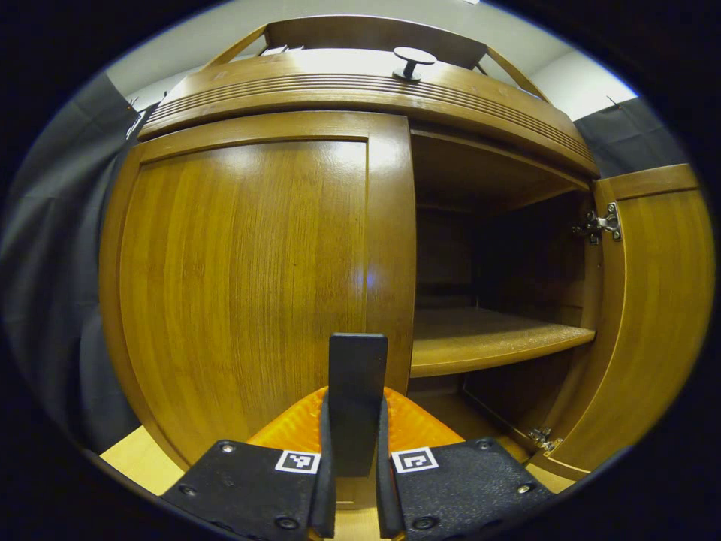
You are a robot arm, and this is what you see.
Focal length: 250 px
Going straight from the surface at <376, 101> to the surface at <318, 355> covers 23.3 cm.
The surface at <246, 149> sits 15.1 cm from the camera.
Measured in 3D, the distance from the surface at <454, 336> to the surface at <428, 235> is 30.3 cm.
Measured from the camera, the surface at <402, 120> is 16.2 cm away.
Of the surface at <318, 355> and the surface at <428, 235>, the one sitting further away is the surface at <428, 235>.
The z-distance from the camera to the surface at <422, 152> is 21.5 cm.
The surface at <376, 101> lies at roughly 15.5 cm from the camera.
